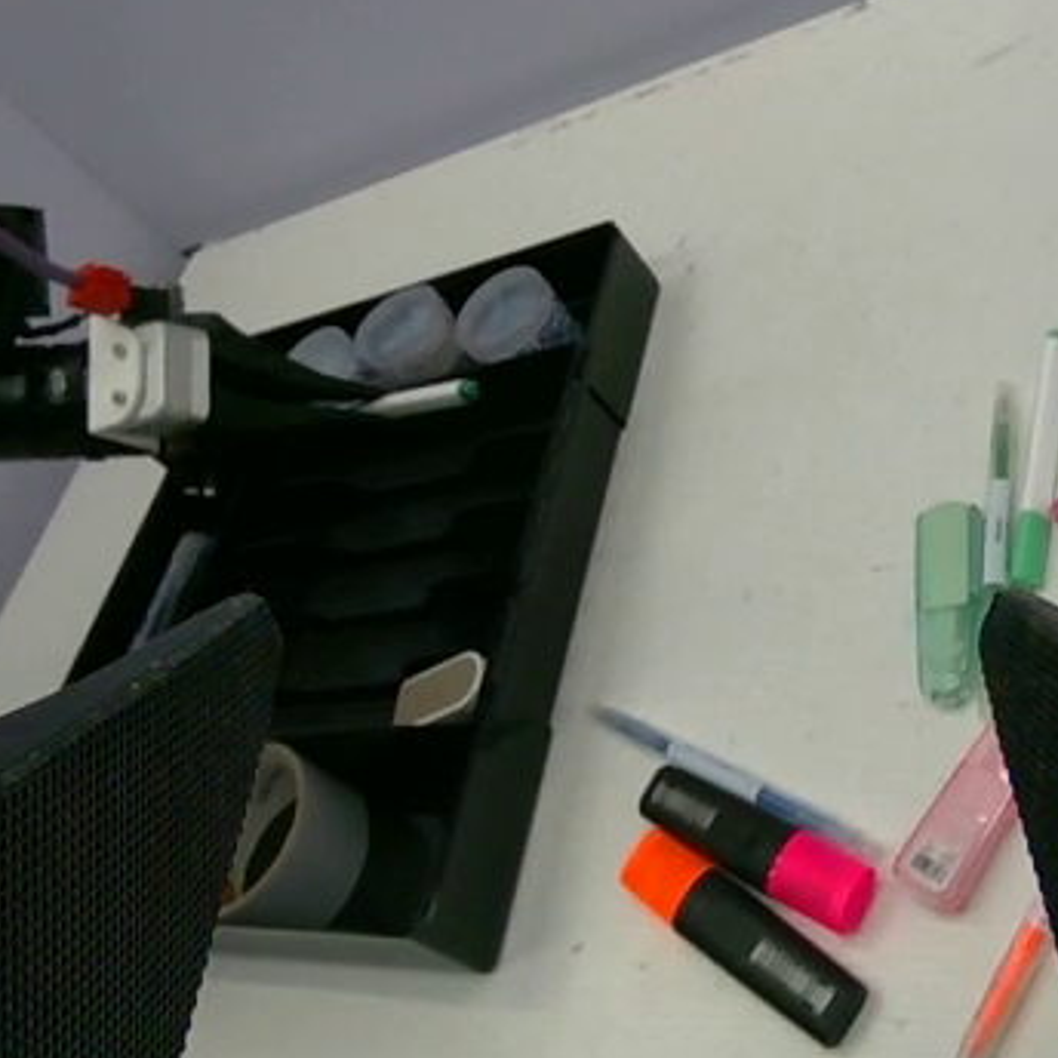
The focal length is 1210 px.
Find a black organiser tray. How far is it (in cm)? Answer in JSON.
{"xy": [407, 545], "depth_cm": 65.1}
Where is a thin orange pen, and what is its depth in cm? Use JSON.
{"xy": [1022, 961], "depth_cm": 38.2}
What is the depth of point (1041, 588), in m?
0.459
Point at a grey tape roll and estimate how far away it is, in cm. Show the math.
Location: (296, 893)
Edges: (281, 927), (322, 773)
Span in the image = √((322 - 281)² + (927 - 773)²) = 159 px
Physical span ≈ 6.7 cm
Depth = focal length · physical span / span in the image = 1210 · 6.7 / 159 = 51.0 cm
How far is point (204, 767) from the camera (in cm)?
12.4
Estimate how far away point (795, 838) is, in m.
0.433
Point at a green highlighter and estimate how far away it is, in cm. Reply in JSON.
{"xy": [954, 595], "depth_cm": 46.4}
